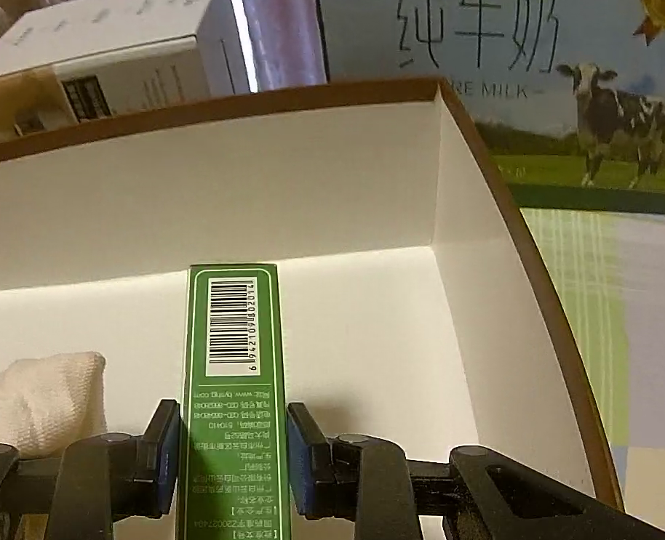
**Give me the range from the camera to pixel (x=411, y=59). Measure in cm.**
It's 28.4 cm away.

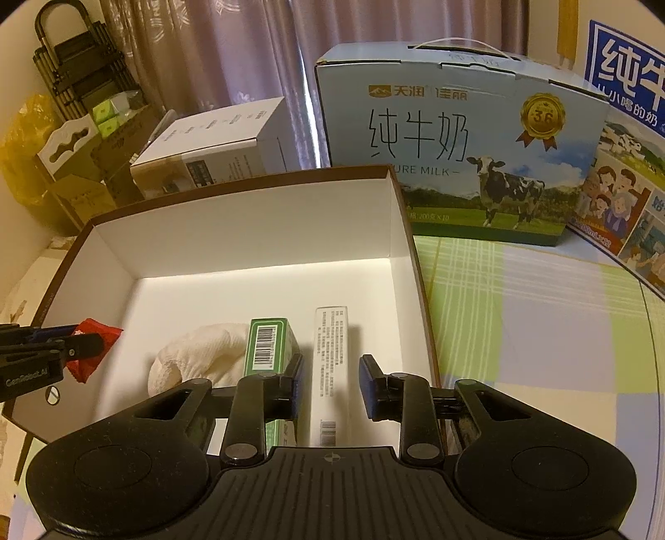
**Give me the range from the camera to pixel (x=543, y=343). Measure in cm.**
It's 24.5 cm away.

